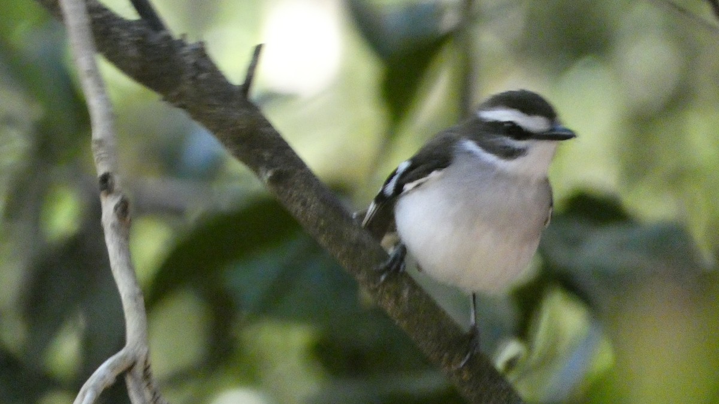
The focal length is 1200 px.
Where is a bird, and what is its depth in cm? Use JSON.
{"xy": [474, 199], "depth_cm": 38.2}
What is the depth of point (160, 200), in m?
0.48
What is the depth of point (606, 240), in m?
0.45
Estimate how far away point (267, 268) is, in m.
0.45
